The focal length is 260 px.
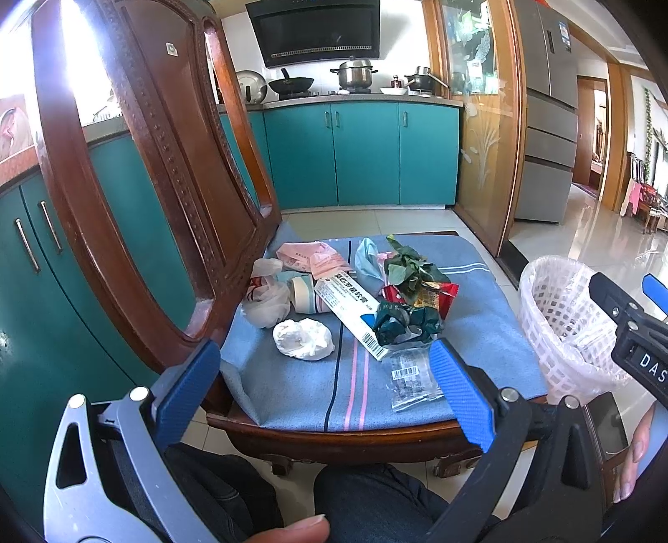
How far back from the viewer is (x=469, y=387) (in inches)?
2.77

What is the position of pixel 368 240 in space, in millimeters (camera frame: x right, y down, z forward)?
(72, -46, 403)

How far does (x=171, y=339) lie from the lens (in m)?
0.19

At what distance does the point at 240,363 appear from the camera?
30.7cm

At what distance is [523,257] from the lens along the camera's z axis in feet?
3.70

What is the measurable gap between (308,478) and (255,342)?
0.44m

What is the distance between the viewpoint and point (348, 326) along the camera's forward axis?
0.32m

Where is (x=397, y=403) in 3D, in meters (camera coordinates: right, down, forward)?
(0.076, 0.136, 0.227)

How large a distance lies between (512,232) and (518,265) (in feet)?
1.54

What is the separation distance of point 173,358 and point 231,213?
221 millimetres

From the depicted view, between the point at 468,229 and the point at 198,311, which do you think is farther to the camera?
the point at 468,229

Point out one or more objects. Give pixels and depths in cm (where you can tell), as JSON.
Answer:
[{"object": "white lined basket", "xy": [564, 322]}, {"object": "blue striped cushion", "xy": [308, 393], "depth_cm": 26.8}, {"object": "crumpled white tissue", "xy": [303, 338], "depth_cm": 29.6}, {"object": "red snack bag", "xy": [434, 295], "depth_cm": 30.1}, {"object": "wooden chair", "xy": [77, 183]}, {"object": "dark green wrapper", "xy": [407, 324], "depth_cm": 25.9}]

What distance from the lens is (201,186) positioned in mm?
277

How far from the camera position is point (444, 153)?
1449 millimetres

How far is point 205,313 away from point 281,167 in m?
1.52

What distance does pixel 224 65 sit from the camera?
330 mm

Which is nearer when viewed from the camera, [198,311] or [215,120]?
[198,311]

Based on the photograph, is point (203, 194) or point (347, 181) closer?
point (203, 194)
